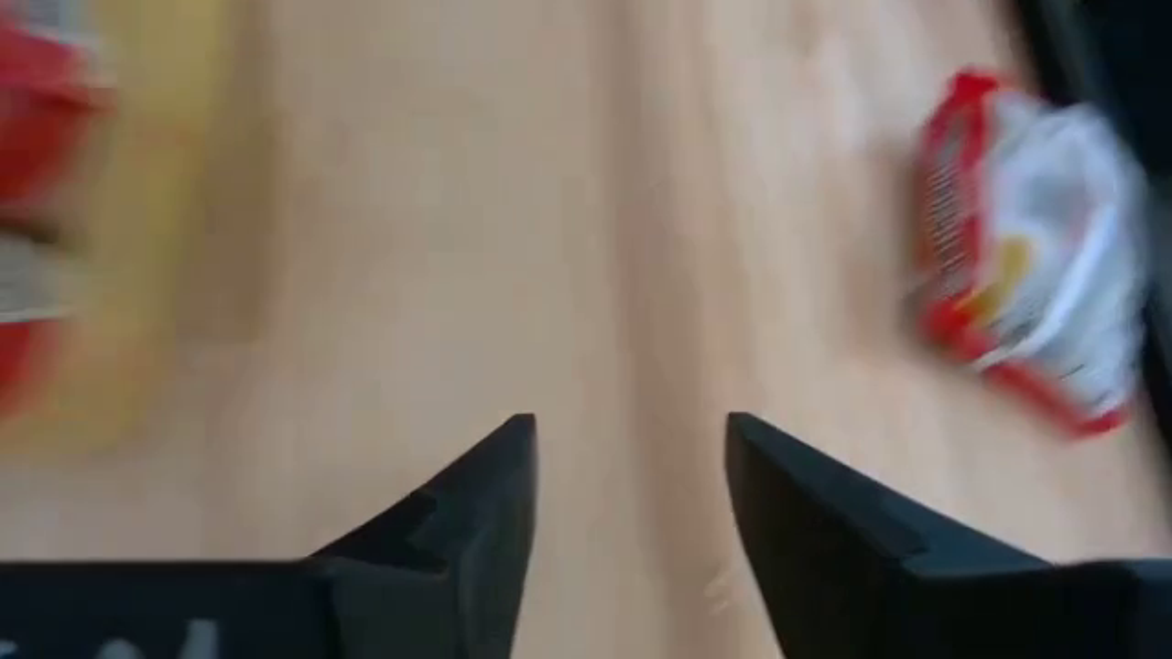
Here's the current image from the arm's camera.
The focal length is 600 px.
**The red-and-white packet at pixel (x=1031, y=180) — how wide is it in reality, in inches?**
3.6

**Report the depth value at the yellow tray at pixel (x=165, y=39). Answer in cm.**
18.1

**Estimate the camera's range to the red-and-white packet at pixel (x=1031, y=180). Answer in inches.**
9.4

